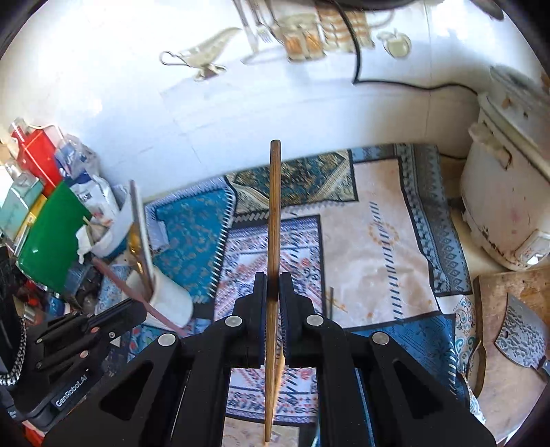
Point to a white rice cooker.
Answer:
(509, 206)

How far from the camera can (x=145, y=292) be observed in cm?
29.3

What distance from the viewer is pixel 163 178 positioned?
441mm

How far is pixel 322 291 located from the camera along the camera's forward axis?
28.4 centimetres

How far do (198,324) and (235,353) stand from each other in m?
0.28

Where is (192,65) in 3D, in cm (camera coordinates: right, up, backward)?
(-11.6, 24.5, -23.8)

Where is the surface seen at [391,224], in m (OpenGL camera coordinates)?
(0.203, 0.004, -0.311)

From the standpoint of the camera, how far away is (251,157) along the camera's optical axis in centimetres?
38.3

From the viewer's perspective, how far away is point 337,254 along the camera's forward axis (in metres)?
0.31

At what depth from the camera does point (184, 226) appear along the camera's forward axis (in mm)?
450

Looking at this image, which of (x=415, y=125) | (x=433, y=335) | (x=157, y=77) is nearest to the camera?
(x=433, y=335)

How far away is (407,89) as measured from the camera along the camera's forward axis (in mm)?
225

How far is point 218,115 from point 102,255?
0.41m

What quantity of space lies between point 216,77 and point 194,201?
0.29 m

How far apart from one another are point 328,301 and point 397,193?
0.764ft

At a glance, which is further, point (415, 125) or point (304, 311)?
point (415, 125)

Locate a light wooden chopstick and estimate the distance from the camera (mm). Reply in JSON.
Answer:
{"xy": [274, 213], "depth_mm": 125}

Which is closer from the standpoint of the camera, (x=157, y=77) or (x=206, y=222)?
(x=157, y=77)

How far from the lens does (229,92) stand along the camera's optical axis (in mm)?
279

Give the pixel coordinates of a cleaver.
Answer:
(516, 330)
